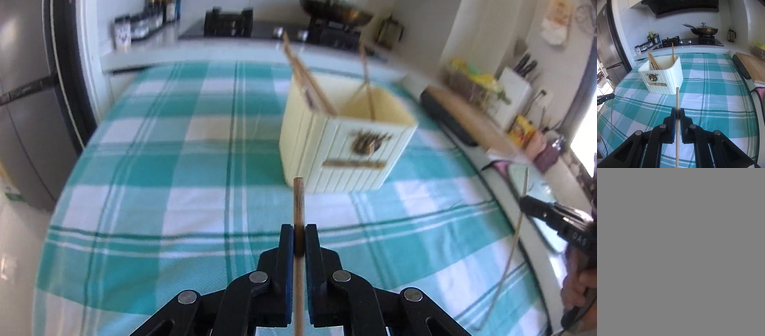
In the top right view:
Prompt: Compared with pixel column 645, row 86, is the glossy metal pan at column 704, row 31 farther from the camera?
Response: Yep.

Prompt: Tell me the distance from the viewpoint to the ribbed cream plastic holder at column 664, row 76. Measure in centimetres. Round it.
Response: Approx. 27 centimetres.

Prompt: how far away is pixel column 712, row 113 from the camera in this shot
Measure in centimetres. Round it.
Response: Approx. 24 centimetres.

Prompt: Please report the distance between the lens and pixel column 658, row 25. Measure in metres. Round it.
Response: Approx. 0.98 metres.

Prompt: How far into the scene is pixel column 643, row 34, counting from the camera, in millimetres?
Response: Approx. 917 millimetres.

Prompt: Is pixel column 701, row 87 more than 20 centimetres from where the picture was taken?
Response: Yep.

